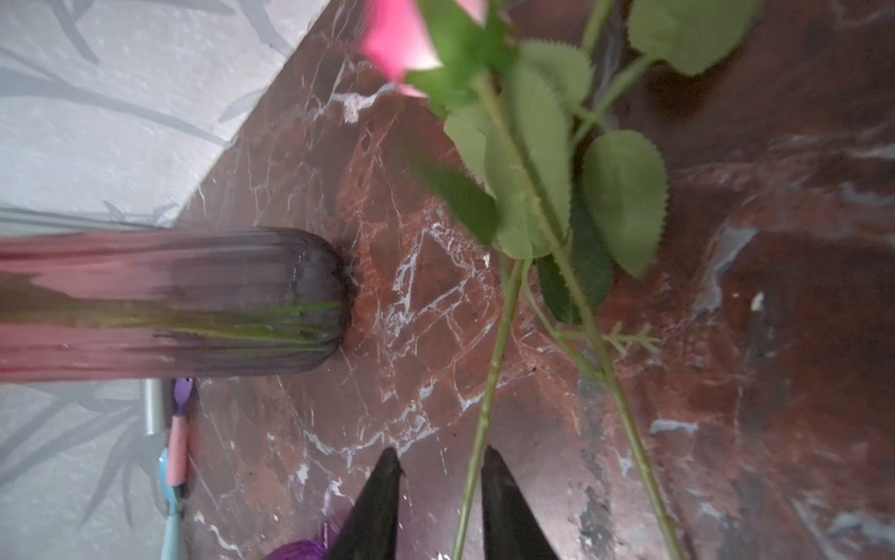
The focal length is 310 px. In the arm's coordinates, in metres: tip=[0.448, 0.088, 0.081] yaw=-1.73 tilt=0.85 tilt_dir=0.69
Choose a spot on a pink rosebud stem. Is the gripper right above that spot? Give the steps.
Pink rosebud stem: pixel (489, 388)
Going straight down, the gripper lands at: (536, 404)
Error right in the picture ≈ -0.025 m
Error up in the picture ≈ 0.003 m
Picture right, in the arm's axes = (cos(yaw), sin(yaw)) = (cos(-1.73), sin(-1.73)) = (-0.159, -0.987)
Picture up, in the arm's axes = (-sin(yaw), cos(yaw)) = (0.987, -0.159)
Move = error right × picture right + error up × picture up = -0.025 × (-0.159, -0.987) + 0.003 × (0.987, -0.159) = (0.007, 0.024) m
Goal = tip + move = (0.448, 0.088) + (0.007, 0.024) = (0.455, 0.112) m
Length of the move = √(0.007² + 0.024²) = 0.025 m
Lined up (within 0.02 m)? 0.025 ≥ 0.02, so no
